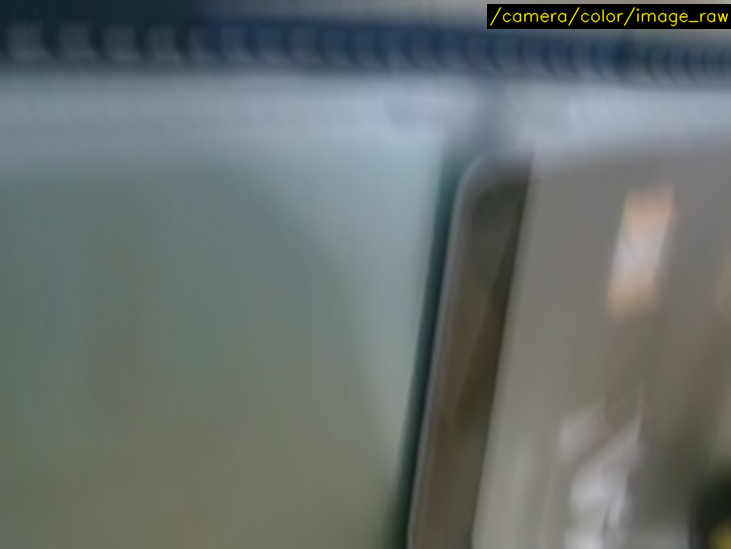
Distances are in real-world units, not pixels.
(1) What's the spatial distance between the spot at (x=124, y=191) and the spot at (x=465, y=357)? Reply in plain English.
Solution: Around 34 mm.
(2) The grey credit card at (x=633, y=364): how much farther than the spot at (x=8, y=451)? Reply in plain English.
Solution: About 38 mm.
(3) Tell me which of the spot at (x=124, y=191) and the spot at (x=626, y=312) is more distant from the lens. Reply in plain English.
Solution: The spot at (x=626, y=312) is farther.
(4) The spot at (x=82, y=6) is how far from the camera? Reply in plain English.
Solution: Its depth is about 63 mm.
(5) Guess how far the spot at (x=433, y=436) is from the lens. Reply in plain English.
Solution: Roughly 83 mm.
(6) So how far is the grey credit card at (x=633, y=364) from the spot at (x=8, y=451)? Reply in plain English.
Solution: Best guess: 63 mm.
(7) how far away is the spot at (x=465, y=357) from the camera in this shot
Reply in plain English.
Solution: About 83 mm from the camera.
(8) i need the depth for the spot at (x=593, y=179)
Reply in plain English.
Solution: It's about 87 mm away.
